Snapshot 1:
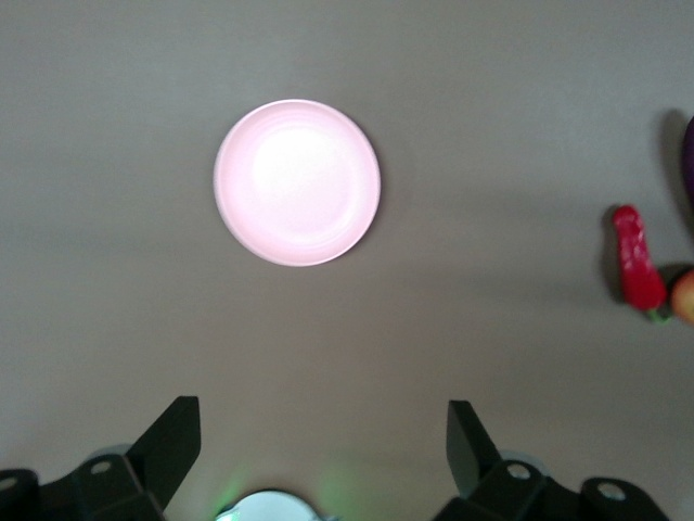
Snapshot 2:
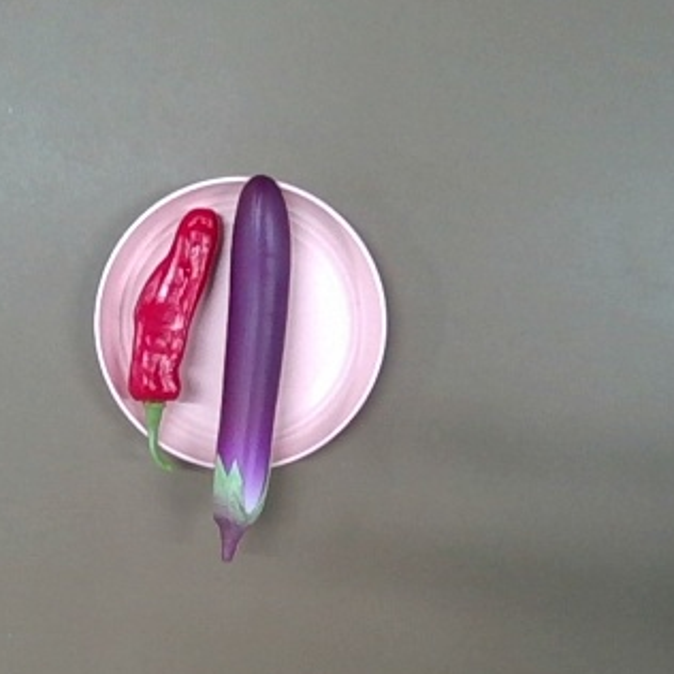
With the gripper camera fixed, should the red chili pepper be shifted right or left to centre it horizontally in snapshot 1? Left.
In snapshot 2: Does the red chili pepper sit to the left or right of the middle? Left.
